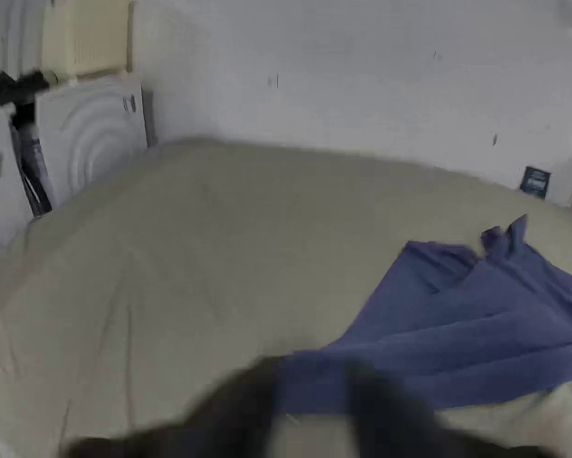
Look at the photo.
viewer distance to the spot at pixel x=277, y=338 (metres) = 0.278
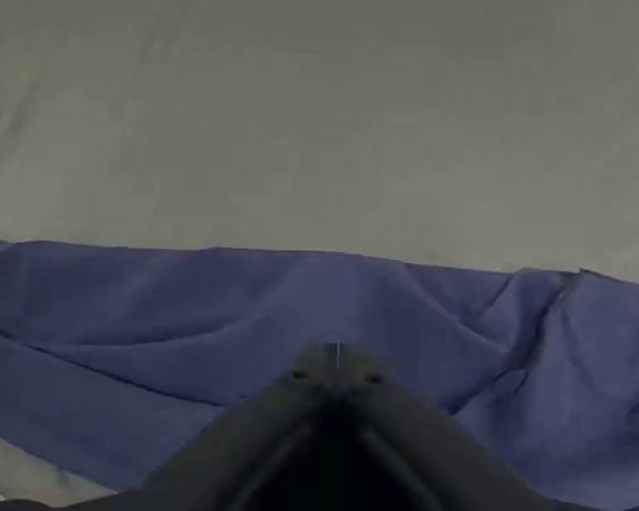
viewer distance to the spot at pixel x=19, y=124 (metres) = 0.418
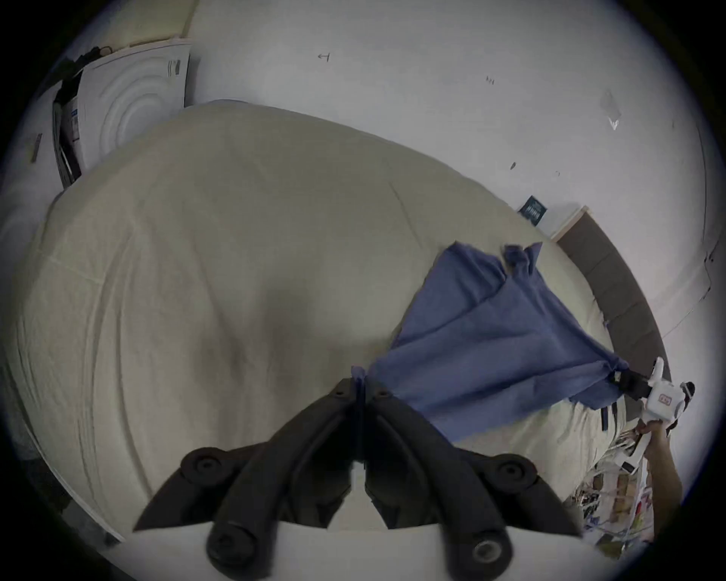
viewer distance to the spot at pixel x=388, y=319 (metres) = 0.218
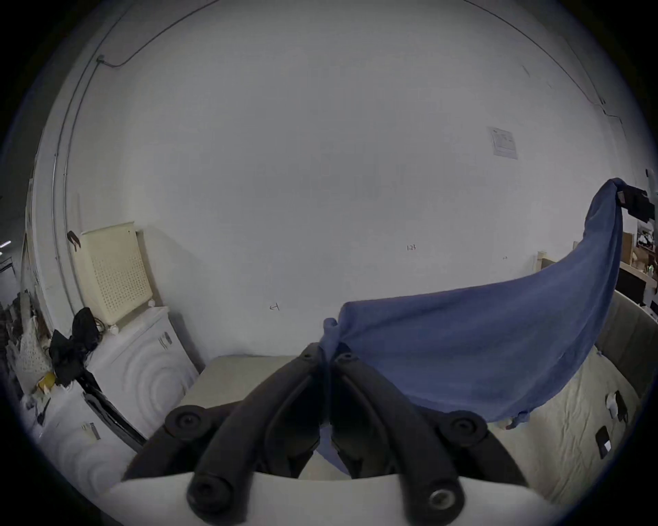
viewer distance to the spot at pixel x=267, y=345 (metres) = 0.925
